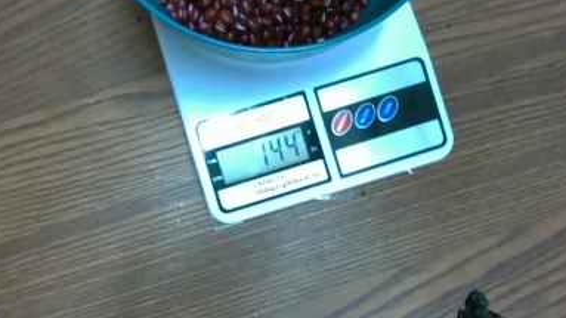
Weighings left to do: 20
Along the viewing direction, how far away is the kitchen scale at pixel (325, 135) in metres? The depth of the kitchen scale at pixel (325, 135) is 0.288 m.
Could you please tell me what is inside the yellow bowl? The bowl is blue, holding dark red beans.
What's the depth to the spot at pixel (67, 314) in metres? Looking through the camera, the spot at pixel (67, 314) is about 0.276 m away.
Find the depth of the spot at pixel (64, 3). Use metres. Looking through the camera, the spot at pixel (64, 3) is about 0.301 m away.
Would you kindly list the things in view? Digital scale, bowl, red beans, wood-grain surface, small dark object.
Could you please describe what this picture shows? A blue bowl of dark red beans sits on a white digital scale on a brown wood-grain surface, with a small dark object at the bottom edge.
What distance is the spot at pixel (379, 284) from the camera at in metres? The estimated depth of the spot at pixel (379, 284) from the camera is 0.297 m.
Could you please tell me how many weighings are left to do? There are 20 weighings left to do.
